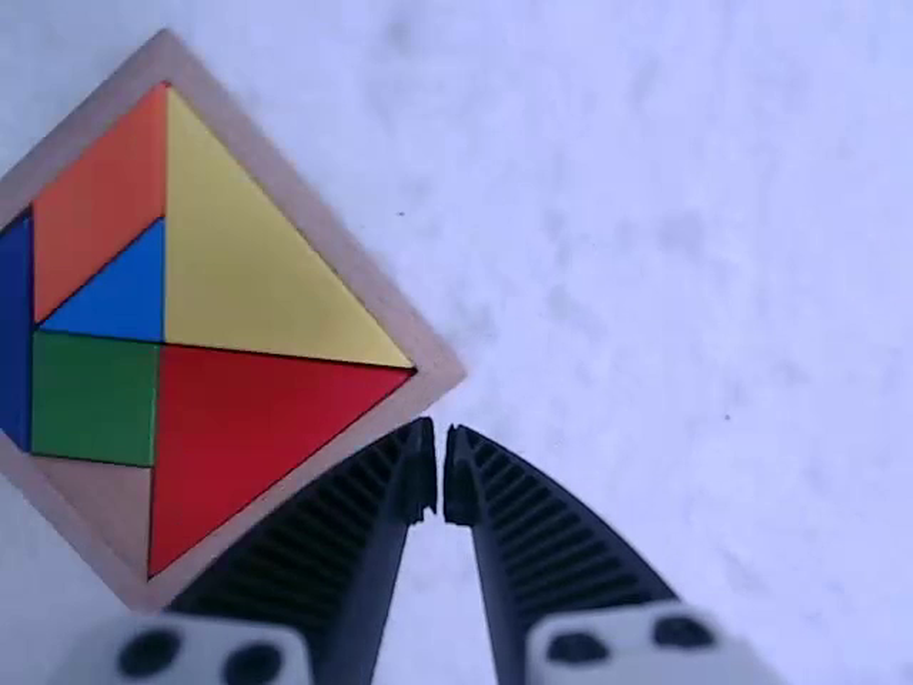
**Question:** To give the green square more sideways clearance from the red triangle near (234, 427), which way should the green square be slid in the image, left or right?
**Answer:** left

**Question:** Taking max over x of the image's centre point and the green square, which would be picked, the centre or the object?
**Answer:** the centre

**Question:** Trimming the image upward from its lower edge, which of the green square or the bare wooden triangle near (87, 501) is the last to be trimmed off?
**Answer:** the green square

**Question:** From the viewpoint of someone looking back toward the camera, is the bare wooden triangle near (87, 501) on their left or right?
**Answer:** right

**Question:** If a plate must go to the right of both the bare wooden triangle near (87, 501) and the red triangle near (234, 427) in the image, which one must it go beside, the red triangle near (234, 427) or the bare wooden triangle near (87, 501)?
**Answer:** the red triangle

